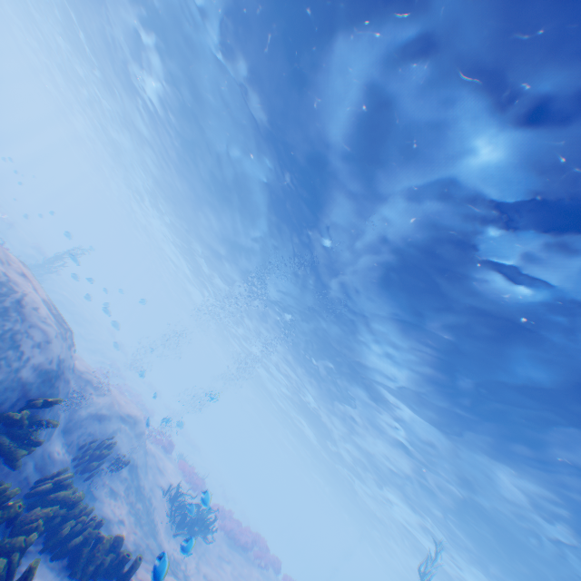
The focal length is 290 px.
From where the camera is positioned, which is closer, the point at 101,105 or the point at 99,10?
the point at 99,10

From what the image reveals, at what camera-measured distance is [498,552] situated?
16875 mm

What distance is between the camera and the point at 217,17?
1099 centimetres

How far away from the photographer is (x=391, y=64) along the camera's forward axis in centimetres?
736

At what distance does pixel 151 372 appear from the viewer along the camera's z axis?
5603cm

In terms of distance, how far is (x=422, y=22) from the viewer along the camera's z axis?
6445mm

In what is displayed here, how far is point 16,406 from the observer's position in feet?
17.9

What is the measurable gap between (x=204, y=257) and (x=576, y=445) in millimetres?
29286

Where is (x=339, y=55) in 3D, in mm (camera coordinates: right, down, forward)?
(1382, -6677, 8266)

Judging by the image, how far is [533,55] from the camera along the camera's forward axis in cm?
547

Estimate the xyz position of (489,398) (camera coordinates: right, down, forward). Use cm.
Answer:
(751, 405, 1095)

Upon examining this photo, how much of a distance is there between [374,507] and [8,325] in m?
40.1

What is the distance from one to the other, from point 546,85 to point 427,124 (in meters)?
2.40

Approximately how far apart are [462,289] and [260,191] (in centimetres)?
1067

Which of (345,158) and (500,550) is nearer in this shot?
(345,158)

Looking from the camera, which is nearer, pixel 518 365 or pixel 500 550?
pixel 518 365

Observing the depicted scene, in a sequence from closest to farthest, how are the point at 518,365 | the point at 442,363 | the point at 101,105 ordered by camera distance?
the point at 518,365
the point at 442,363
the point at 101,105

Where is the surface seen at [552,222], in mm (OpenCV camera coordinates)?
(5973, -1542, 6625)

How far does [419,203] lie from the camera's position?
8836 mm

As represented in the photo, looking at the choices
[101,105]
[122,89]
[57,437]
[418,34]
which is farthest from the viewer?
[101,105]

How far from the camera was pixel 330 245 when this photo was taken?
13.3 metres

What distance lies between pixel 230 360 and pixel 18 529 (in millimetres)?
54528

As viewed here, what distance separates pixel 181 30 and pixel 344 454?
35704mm
